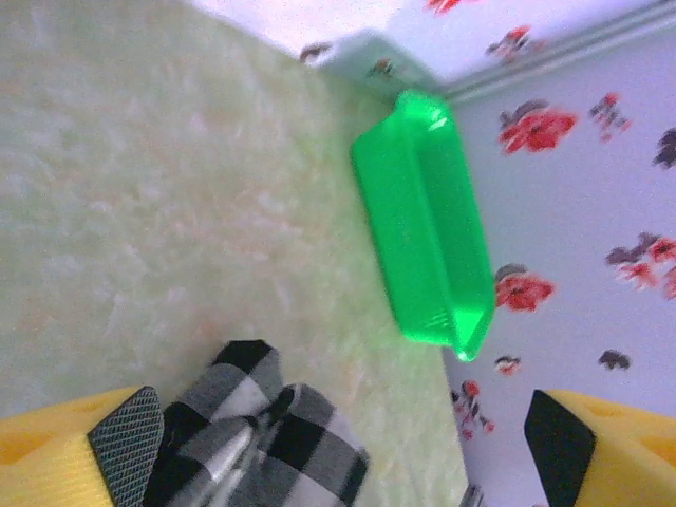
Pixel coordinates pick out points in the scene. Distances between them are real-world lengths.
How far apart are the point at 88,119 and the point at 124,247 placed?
0.291ft

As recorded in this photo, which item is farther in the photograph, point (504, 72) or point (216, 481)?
point (504, 72)

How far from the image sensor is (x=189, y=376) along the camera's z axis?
0.308 metres

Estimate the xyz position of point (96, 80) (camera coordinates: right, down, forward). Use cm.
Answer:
(-16.8, -12.0, 28.6)

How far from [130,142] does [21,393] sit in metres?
0.177

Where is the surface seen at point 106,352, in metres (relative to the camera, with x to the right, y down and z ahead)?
(-0.147, 0.063, 0.261)

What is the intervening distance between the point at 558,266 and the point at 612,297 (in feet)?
0.298

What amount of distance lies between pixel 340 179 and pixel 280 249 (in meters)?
0.170

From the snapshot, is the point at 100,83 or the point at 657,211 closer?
the point at 100,83

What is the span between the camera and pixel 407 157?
514 millimetres

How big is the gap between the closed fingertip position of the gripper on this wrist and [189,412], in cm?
21.9

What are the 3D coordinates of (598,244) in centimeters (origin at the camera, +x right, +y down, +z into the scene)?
(41.7, -1.4, 66.0)

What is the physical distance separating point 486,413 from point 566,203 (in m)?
0.408

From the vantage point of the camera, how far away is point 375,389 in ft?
1.733

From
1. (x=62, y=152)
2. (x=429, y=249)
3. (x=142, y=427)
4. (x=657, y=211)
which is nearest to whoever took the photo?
(x=142, y=427)

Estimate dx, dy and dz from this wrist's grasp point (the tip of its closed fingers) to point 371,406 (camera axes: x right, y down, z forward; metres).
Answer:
(0.040, 0.160, 0.419)

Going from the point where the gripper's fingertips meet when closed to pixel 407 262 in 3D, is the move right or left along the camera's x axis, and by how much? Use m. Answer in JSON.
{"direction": "right", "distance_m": 0.092}

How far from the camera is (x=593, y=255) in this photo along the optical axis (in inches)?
26.17

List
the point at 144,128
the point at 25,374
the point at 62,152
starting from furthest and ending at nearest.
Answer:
the point at 144,128 → the point at 62,152 → the point at 25,374

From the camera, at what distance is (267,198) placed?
41.9cm

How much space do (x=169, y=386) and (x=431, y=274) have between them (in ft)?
1.132

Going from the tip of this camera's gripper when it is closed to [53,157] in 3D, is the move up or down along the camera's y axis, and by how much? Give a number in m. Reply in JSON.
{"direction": "up", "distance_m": 0.089}

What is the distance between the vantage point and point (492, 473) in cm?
78.2

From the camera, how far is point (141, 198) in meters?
0.300

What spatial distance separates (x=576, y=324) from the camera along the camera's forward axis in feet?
2.252

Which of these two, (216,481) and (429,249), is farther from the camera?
(429,249)

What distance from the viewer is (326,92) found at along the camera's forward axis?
1.819ft
